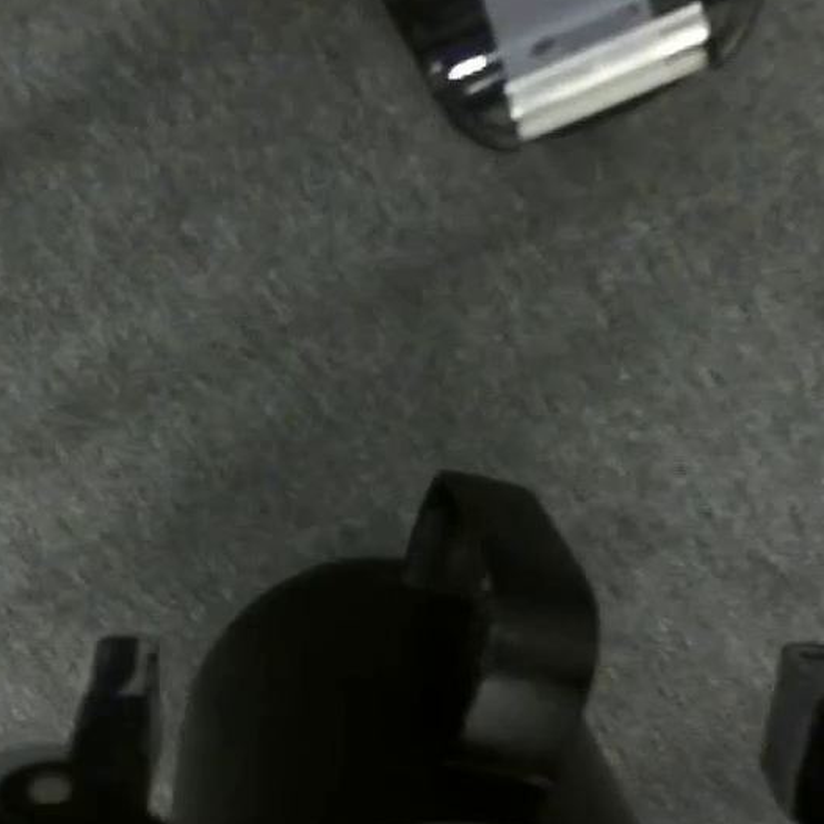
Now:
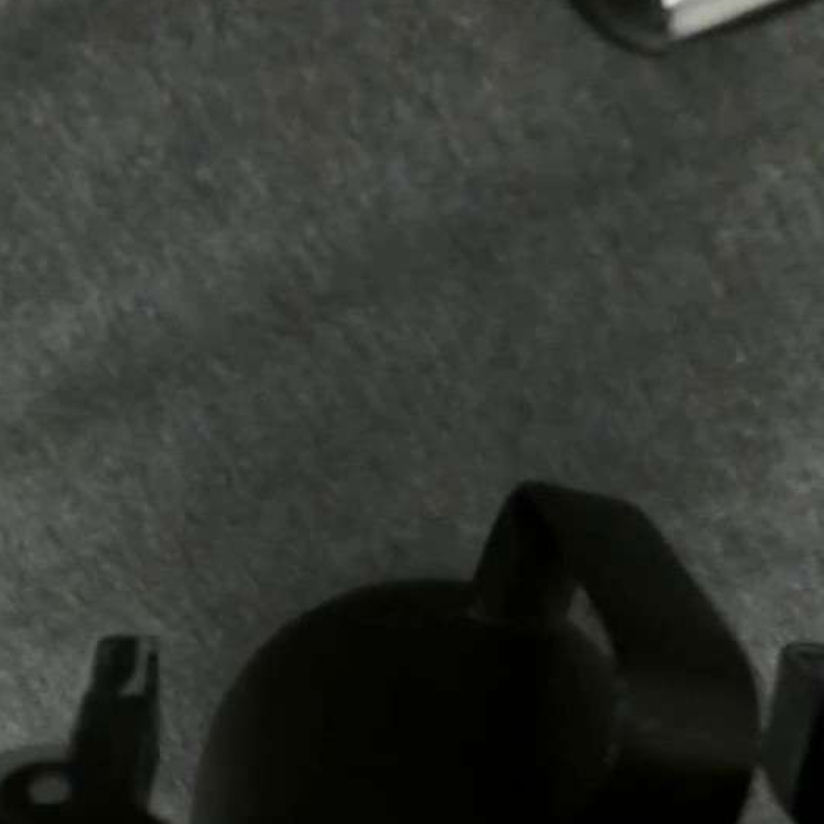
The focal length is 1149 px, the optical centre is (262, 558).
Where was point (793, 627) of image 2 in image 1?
[681, 600]
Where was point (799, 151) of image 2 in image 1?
[661, 210]
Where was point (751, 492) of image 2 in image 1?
[637, 485]
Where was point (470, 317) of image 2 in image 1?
[403, 342]
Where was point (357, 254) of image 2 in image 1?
[311, 292]
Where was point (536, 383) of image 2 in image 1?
[459, 396]
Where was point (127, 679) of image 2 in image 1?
on the gripper
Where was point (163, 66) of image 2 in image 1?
[153, 143]
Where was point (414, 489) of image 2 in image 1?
[361, 484]
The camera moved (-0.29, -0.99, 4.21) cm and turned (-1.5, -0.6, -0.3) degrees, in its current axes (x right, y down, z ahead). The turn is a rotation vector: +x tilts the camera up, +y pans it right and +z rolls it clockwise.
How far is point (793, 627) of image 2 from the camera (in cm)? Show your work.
Same point in image 1: (681, 600)
Lens distortion: small
Without the rotation = (681, 600) rotated by (1.5, 0.6, 0.3) degrees = (694, 572)
Shift in x = 694 − 793 = -99 px
Pixels from centre = 694 − 262 = 432 px
Depth = (focal length × move right − pixels from centre × move ahead) ÷ shift = (1149 × (-0.29) − 432 × 4.21) ÷ (-99) = (-333.21 − 1818.72) ÷ (-99) = -2151.93 ÷ (-99) = 21.7 cm
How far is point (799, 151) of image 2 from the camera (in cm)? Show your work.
Same point in image 1: (661, 210)
Lens distortion: small
Without the rotation = (661, 210) rotated by (1.5, 0.6, 0.3) degrees = (680, 178)
Shift in x = 680 − 799 = -119 px
Pixels from centre = 680 − 262 = 418 px
Depth = (focal length × move right − pixels from centre × move ahead) ÷ shift = (1149 × (-0.29) − 418 × 4.21) ÷ (-119) = (-333.21 − 1759.78) ÷ (-119) = -2092.99 ÷ (-119) = 17.6 cm
